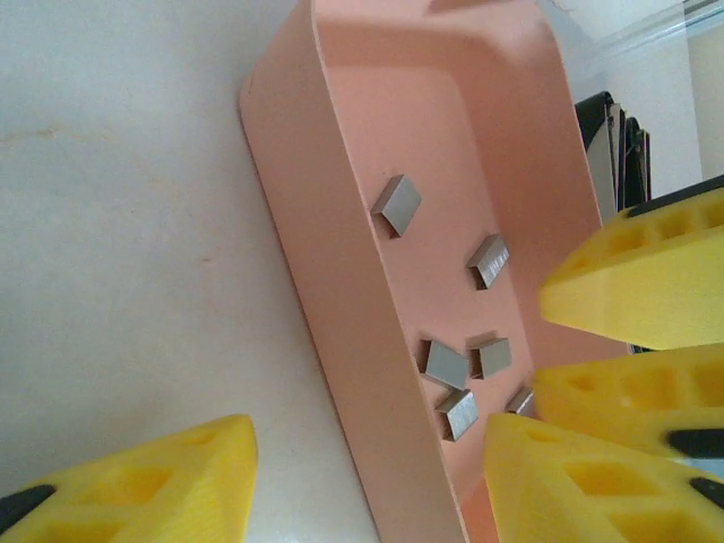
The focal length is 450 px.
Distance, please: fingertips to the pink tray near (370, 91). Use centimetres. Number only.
11.6
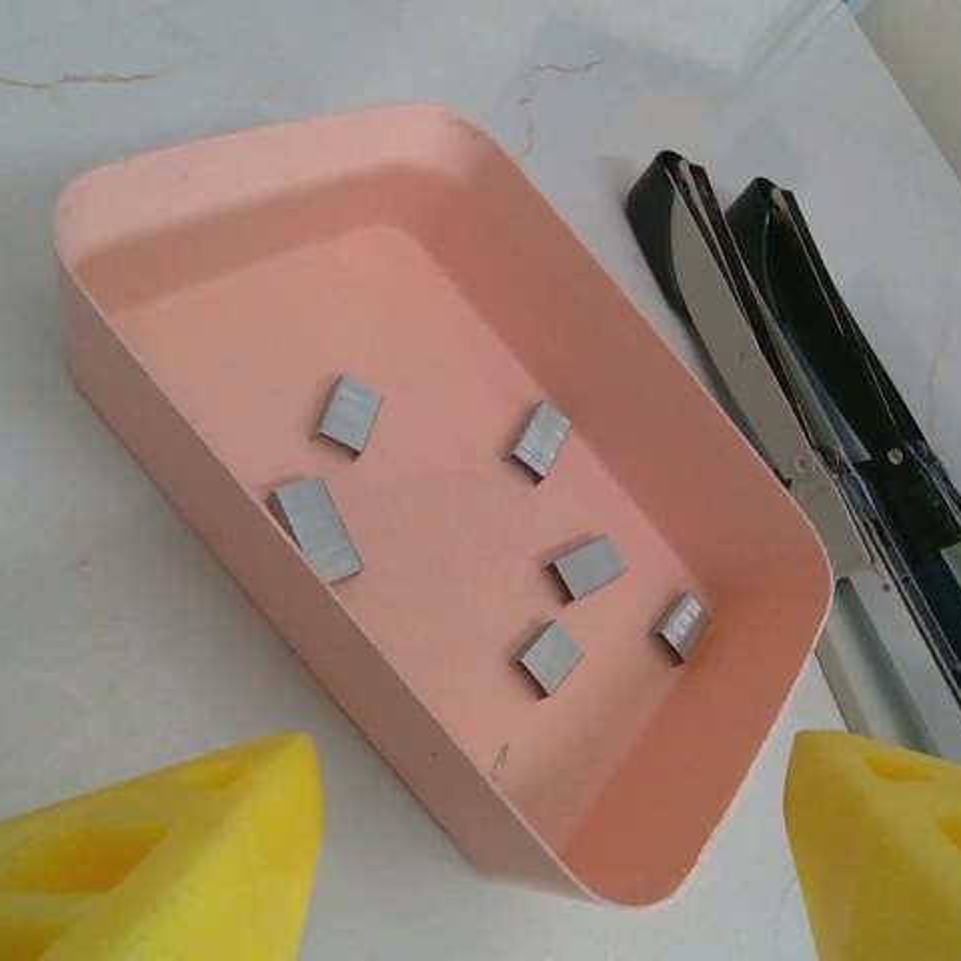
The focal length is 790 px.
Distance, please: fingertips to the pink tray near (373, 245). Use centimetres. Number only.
18.7
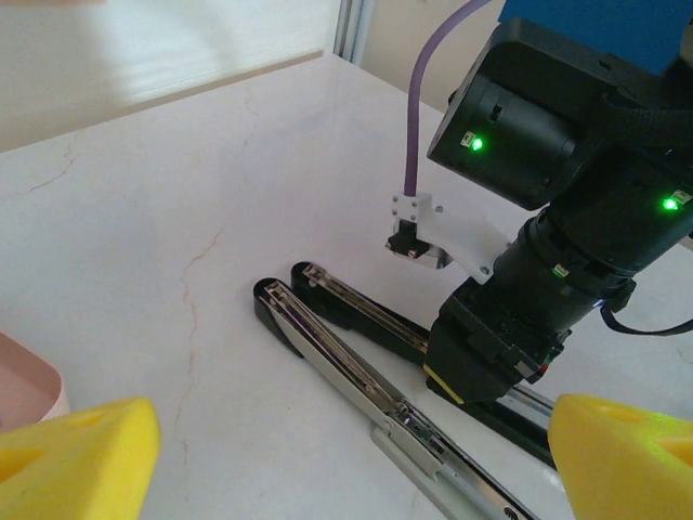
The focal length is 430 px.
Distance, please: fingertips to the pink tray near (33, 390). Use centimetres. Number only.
27.6
